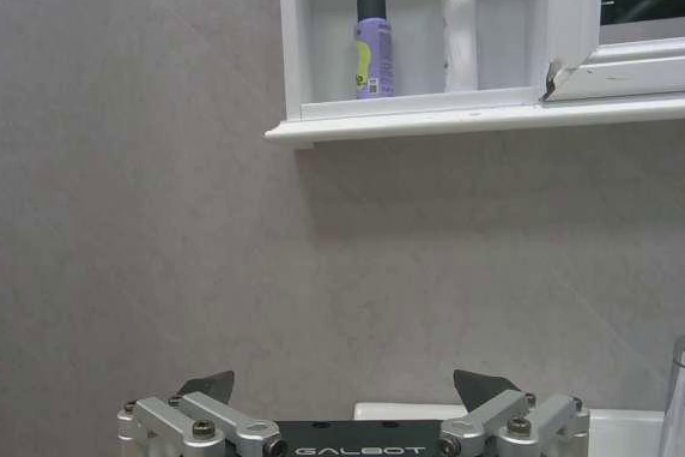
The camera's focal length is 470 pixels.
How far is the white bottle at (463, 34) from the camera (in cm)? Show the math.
True span ≈ 3.6 cm
Opposite edges: (444, 34), (476, 34)
Apparent span = 476 − 444 = 32 px
Depth = focal length × true span / apparent span = 470 × 3.6 / 32 = 52.9 cm
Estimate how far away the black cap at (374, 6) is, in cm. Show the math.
True span ≈ 3.3 cm
Opposite edges: (357, 8), (385, 5)
Apparent span = √((385 − 357)² + (8 − 5)²) = 28 px
Depth = focal length × true span / apparent span = 470 × 3.3 / 28 = 55.4 cm
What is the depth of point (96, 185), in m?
0.719
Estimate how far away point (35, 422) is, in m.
0.827
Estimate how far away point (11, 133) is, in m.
0.730
